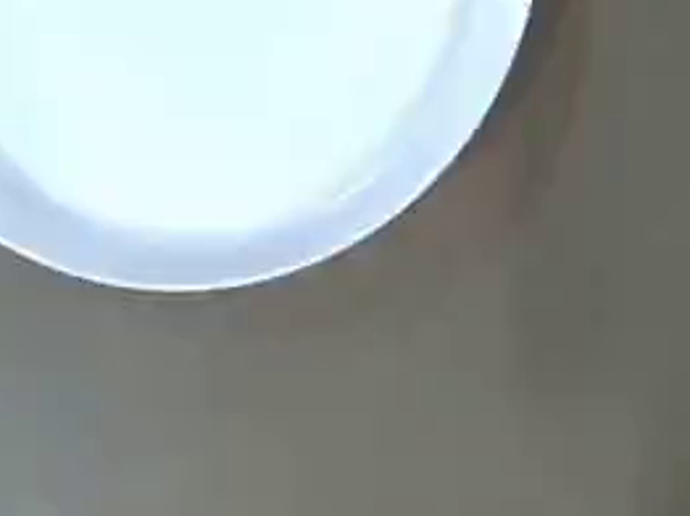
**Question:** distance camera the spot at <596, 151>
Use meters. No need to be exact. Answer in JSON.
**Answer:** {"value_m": 0.28}

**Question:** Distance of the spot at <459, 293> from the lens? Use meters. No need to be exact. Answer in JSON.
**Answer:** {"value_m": 0.28}

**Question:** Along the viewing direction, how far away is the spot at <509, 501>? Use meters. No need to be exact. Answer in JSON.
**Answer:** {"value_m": 0.28}

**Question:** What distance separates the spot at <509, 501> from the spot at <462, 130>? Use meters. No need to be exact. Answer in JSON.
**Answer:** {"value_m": 0.10}

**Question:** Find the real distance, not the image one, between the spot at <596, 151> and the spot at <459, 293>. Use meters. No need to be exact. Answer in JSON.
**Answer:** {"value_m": 0.05}

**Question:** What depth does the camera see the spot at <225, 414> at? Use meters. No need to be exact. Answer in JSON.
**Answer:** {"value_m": 0.29}

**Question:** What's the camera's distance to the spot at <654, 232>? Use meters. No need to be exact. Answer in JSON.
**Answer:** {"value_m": 0.28}

